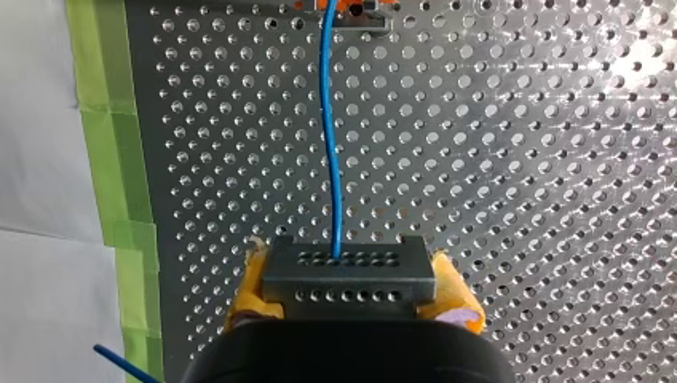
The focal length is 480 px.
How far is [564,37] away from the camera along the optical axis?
0.323 meters

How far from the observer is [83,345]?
477 millimetres

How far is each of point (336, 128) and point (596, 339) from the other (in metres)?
0.265

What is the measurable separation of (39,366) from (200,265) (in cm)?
23.6

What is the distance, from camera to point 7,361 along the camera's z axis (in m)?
0.511

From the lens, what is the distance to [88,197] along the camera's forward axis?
1.379 ft

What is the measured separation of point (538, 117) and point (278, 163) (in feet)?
0.642

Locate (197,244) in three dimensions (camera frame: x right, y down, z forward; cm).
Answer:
(-12.4, 3.5, 41.7)

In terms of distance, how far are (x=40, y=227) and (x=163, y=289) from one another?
4.97 inches

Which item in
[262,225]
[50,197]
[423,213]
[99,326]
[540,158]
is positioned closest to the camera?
[540,158]

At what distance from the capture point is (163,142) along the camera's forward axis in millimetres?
393

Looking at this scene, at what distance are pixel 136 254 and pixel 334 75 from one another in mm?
238

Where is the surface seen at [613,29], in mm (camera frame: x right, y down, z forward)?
(179, -115, 317)

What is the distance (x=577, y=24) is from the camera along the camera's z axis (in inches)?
12.57

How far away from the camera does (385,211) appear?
1.245ft

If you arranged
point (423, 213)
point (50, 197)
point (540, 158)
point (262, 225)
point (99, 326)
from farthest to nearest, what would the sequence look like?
1. point (99, 326)
2. point (50, 197)
3. point (262, 225)
4. point (423, 213)
5. point (540, 158)

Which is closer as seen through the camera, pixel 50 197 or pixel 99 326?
pixel 50 197

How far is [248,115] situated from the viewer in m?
0.374

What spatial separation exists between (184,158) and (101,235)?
0.371ft

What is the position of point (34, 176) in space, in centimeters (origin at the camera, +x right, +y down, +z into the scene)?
(-26.9, -2.5, 42.4)

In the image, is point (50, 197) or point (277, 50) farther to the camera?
point (50, 197)

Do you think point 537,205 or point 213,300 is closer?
point 537,205

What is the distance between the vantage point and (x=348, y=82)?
35.4 cm
